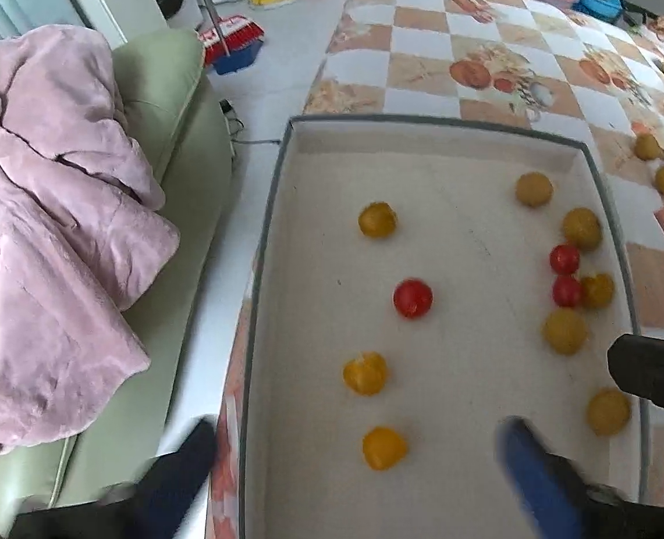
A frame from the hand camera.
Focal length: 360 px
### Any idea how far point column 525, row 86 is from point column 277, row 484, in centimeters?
38.0 cm or so.

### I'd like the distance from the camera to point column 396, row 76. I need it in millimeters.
I'd estimate 292 mm.

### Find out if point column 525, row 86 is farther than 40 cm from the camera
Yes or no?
no

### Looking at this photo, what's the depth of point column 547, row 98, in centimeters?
Roughly 26.9 cm.

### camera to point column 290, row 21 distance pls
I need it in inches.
That's 58.0 in.

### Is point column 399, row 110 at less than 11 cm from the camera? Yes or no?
no

